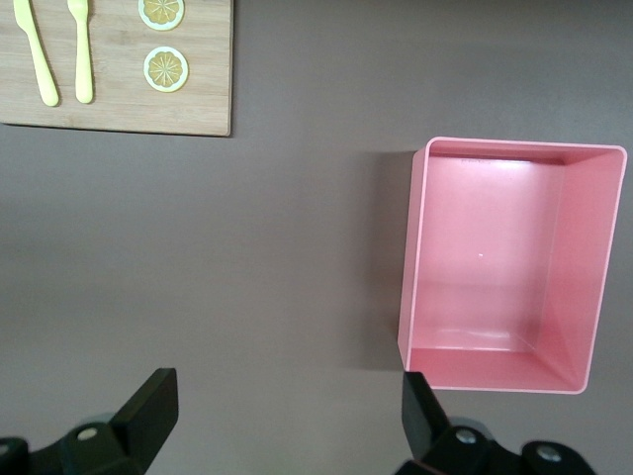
Q1. Please tell me the depth of pixel (204, 288) as seen from the camera.
A: 57.7 cm B: 34.1 cm
A1. A

Q2. Need depth of pixel (468, 84) from the camera.
A: 215.7 cm B: 52.3 cm C: 106.3 cm
A2. B

Q3. what is distance of pixel (507, 347) to the camera
A: 59.2 cm B: 30.7 cm
A3. A

Q4. Which of pixel (250, 21) or pixel (233, 351) is the shorter distance from the camera?
A: pixel (233, 351) B: pixel (250, 21)
A4. B

